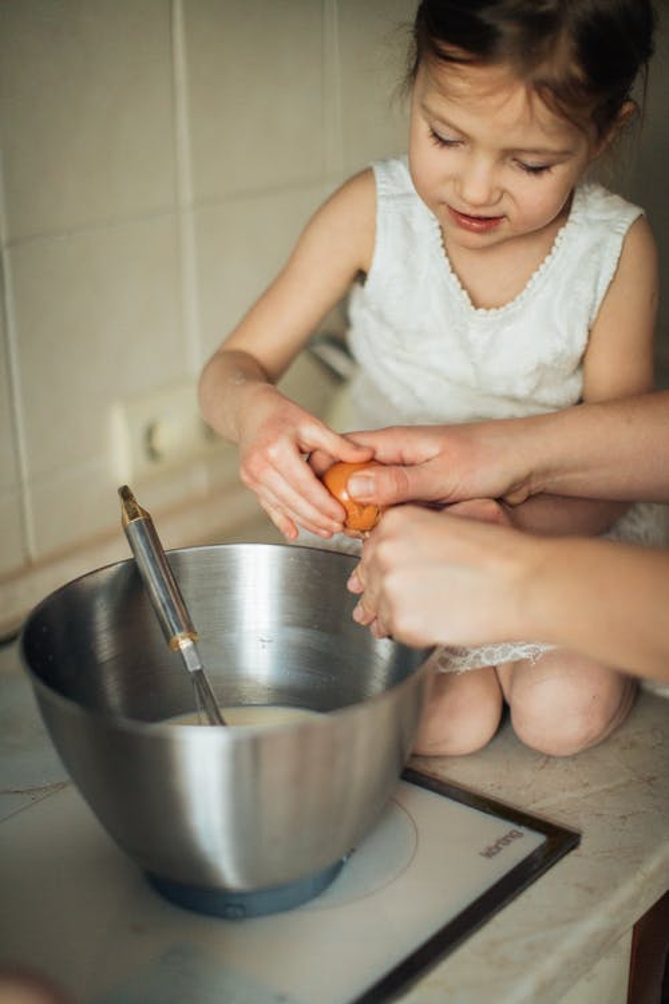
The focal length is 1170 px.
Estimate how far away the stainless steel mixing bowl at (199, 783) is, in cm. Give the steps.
Endpoints: (22, 663), (429, 663)
Actual size ≈ 22.4 cm
Apparent size = 429 - 22 = 407 px
Depth = focal length · actual size / apparent size = 1170 · 22.4 / 407 = 64.4 cm
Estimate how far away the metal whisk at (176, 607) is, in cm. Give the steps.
Endpoints: (122, 485), (216, 725)
Actual size ≈ 15.4 cm
Apparent size = √((216 - 122)² + (725 - 485)²) = 258 px
Depth = focal length · actual size / apparent size = 1170 · 15.4 / 258 = 69.8 cm
